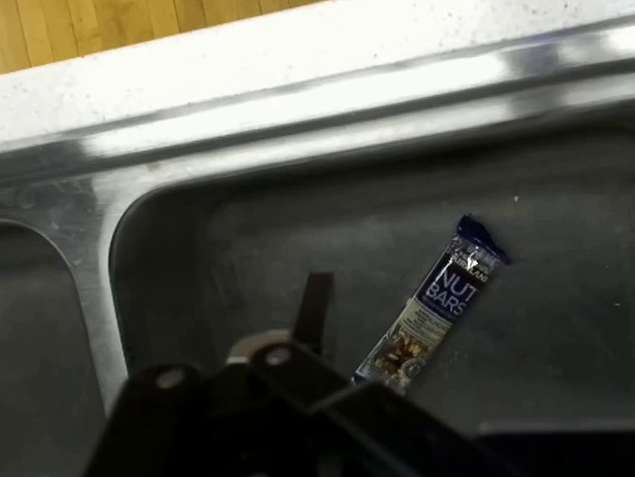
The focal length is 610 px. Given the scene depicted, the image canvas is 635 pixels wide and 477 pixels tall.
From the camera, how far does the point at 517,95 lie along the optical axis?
0.299 metres

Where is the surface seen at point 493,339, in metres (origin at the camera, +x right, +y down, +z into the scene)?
(0.132, 0.076, 0.447)

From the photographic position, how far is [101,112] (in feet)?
1.192

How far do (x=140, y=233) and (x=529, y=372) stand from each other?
11.46 inches

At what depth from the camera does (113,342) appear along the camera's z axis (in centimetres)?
38.8

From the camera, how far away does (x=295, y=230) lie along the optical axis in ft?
1.555

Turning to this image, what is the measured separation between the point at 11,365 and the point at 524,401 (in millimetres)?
437

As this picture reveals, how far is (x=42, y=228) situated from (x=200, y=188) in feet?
0.326

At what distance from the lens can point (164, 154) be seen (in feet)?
1.164

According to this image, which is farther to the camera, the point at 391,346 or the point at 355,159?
the point at 391,346

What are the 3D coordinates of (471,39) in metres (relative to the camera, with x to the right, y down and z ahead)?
(0.078, -0.101, 0.299)

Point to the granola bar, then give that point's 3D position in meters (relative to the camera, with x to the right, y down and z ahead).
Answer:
[433,295], at (0.084, 0.041, 0.437)

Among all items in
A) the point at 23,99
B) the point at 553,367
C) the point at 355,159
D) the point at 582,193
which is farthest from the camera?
the point at 553,367

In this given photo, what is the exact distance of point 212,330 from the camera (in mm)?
480

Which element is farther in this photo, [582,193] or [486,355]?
[486,355]

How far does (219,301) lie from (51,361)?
176mm

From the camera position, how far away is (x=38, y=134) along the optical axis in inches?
14.85

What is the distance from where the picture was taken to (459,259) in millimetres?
428
